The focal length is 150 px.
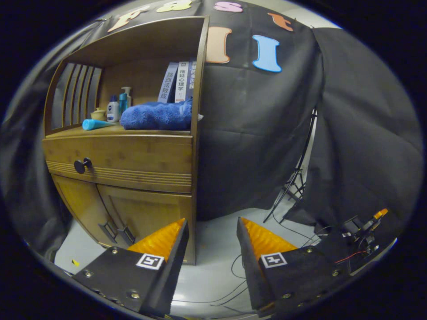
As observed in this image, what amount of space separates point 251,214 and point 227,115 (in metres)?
0.836

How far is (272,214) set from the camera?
3.407 ft

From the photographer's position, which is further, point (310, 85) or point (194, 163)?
point (310, 85)

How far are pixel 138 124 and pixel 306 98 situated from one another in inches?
33.16

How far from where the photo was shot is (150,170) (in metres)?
0.295

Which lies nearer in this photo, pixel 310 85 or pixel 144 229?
pixel 144 229

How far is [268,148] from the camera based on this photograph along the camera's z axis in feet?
2.566

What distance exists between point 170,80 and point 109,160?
0.344 metres

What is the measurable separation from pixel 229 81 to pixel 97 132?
600 millimetres

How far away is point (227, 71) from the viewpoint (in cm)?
57.2

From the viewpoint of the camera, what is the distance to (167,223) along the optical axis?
367 mm

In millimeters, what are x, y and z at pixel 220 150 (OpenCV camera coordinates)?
(37, -59, 744)

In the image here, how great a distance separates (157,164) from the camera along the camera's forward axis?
0.291 meters

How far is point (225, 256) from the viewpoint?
63.5 centimetres

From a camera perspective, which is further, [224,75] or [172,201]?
[224,75]

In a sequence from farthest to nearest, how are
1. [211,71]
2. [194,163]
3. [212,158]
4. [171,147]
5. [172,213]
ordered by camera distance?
[212,158] > [211,71] > [172,213] > [194,163] > [171,147]

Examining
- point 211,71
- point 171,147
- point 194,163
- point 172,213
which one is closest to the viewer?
point 171,147

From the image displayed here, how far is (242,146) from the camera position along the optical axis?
0.747m

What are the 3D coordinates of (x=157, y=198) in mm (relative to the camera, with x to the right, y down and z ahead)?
(-136, 106, 326)

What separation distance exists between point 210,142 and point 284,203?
99.6 cm

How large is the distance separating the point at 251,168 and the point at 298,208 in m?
0.602

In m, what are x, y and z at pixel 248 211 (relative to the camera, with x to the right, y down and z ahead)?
(0.281, 0.466, 1.068)

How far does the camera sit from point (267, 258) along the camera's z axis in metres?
0.060
